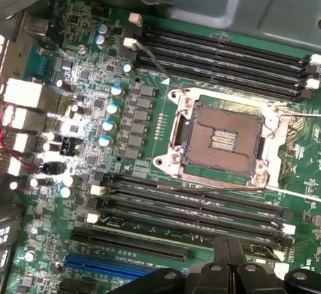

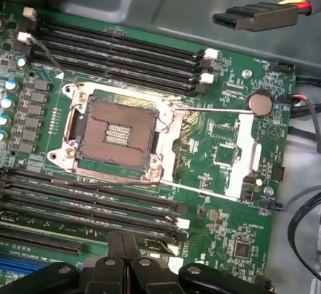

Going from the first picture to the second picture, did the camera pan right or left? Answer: right
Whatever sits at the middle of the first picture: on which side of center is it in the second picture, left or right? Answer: left
